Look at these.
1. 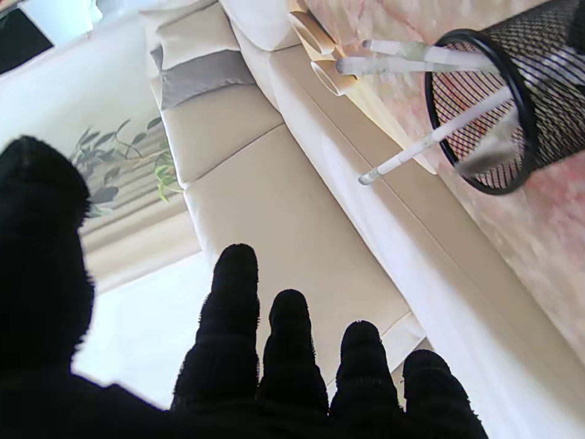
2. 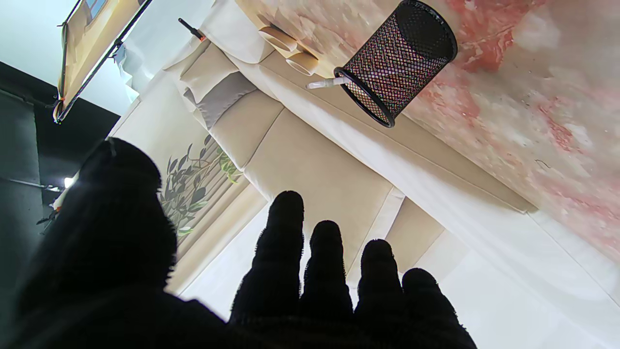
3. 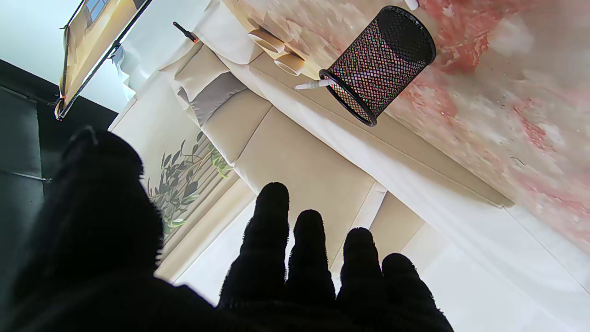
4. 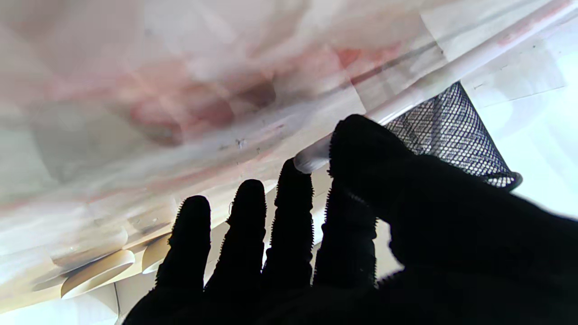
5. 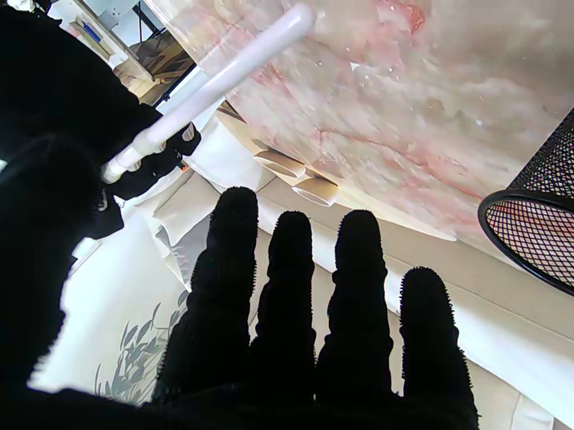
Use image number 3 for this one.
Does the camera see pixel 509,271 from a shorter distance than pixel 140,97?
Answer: yep
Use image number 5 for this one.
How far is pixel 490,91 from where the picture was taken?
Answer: 25.7 centimeters
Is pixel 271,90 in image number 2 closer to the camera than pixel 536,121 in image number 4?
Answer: nope
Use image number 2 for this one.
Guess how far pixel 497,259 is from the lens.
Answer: 43.2 centimeters
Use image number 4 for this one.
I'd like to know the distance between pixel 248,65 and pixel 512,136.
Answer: 64.6 centimeters
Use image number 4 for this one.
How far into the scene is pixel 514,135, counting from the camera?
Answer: 49.7 centimeters
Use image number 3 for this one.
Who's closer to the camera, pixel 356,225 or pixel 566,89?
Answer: pixel 566,89
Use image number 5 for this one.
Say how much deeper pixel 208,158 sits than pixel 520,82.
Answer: 71.7 centimeters
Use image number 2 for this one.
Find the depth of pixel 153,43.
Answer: 220.4 centimeters
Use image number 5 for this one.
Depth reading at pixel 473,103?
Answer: 27.8 centimeters
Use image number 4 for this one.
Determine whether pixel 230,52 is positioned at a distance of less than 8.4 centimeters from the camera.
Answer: yep
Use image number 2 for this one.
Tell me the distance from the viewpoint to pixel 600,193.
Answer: 27.6 centimeters
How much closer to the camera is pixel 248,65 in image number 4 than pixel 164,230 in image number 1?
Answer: 47.4 centimeters
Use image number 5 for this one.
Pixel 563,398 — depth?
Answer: 35.7 centimeters
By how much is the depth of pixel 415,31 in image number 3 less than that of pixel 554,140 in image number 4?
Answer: 22.2 centimeters
